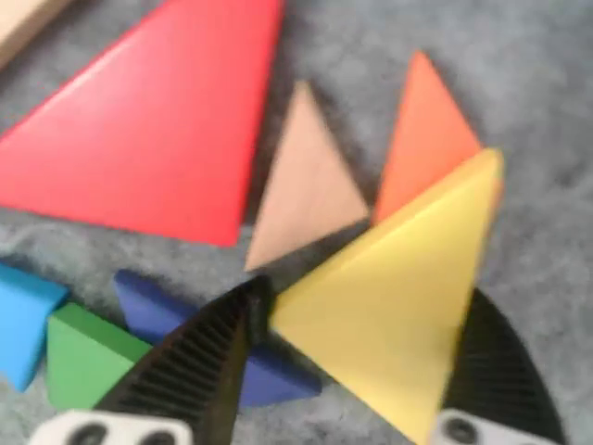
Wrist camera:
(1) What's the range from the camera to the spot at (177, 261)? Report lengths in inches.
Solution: 4.4
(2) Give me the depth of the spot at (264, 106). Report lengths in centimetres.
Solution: 9.6
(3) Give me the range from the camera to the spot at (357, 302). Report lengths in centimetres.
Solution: 10.0
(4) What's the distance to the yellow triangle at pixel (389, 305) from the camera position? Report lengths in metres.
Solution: 0.099
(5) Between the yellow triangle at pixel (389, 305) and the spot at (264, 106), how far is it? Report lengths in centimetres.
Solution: 5.4
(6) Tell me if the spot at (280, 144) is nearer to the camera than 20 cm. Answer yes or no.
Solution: yes
